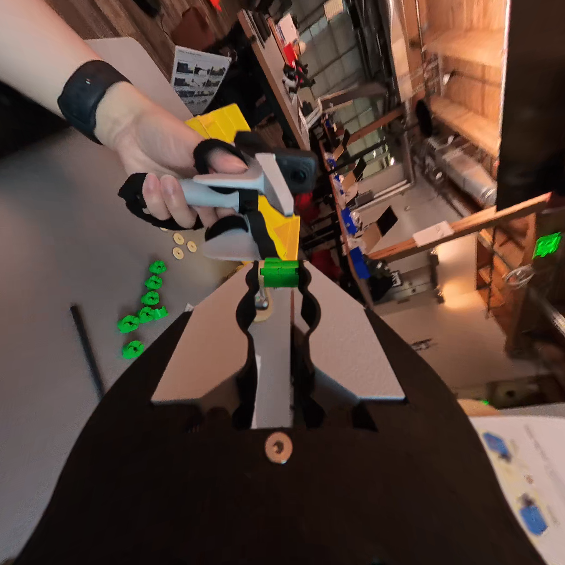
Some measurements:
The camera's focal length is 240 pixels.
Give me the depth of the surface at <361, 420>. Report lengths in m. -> It's about 0.063 m away.
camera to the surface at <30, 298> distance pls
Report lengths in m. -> I'd say 0.187 m.
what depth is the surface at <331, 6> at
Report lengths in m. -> Close to 4.448 m.
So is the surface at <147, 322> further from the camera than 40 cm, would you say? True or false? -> false
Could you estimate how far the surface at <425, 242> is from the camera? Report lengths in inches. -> It's 130.9 in away.
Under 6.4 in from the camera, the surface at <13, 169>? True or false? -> false
